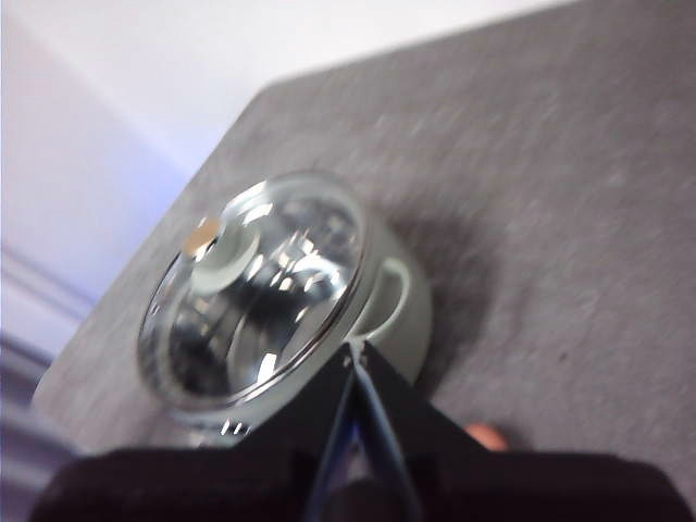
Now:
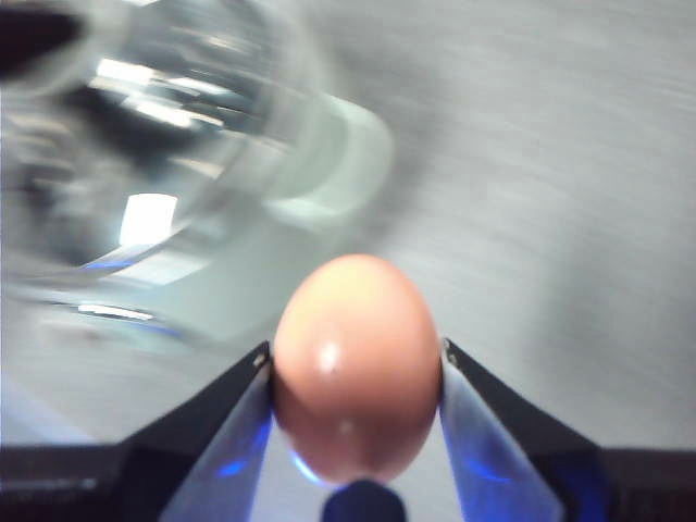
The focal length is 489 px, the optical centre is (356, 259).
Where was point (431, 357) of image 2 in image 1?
moved
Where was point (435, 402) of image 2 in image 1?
on the gripper
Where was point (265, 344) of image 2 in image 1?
on the gripper
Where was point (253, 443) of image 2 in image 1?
on the gripper
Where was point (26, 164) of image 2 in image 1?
[194, 333]
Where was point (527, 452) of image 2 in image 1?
on the gripper
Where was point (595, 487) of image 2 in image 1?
on the gripper
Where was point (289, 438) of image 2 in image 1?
moved
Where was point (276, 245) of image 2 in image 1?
hidden
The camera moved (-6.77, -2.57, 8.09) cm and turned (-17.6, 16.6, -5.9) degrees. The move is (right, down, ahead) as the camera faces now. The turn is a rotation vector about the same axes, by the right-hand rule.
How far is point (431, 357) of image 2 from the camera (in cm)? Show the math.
In image 1: it moved, so can't triangulate
Depth: about 11.4 cm
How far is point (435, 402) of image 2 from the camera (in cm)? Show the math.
In image 1: it moves with the camera, so can't triangulate
Depth: about 11.5 cm
